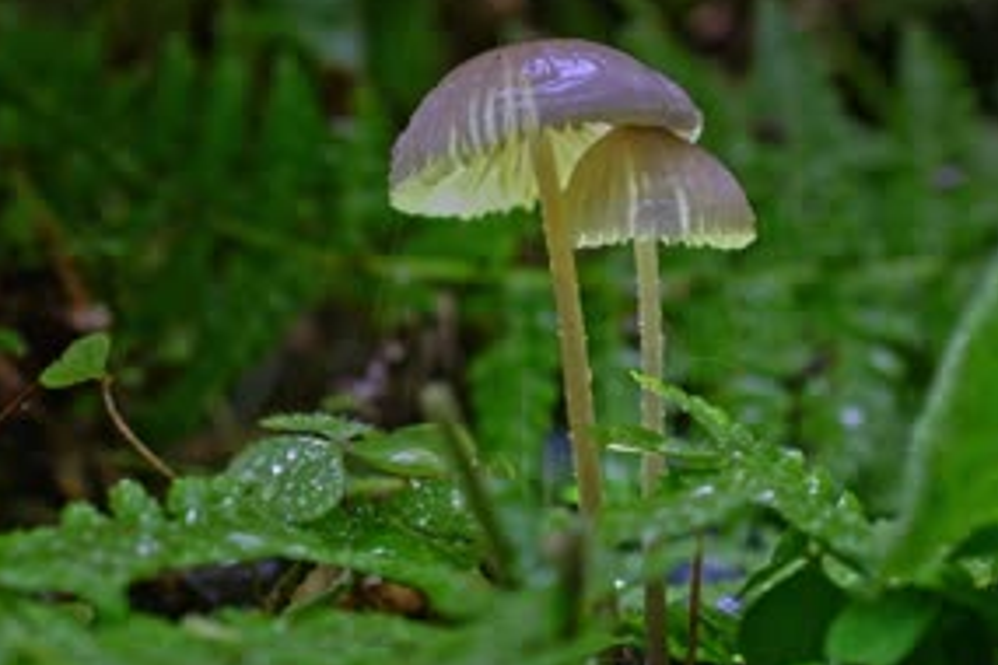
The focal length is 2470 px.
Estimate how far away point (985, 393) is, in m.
0.238
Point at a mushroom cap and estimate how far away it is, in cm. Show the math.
Pixel: (516, 113)
Endpoints: (393, 169), (663, 75)
Span in the image = sqrt((663 - 393)^2 + (169 - 75)^2) = 286 px
Physical span ≈ 3.2 cm
Distance = focal length * physical span / span in the image = 2470 * 3.2 / 286 = 27.6 cm
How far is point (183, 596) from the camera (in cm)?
32.6
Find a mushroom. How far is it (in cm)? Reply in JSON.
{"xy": [653, 218], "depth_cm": 28.4}
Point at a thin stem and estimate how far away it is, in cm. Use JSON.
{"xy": [660, 428], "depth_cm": 29.0}
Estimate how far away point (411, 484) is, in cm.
28.8
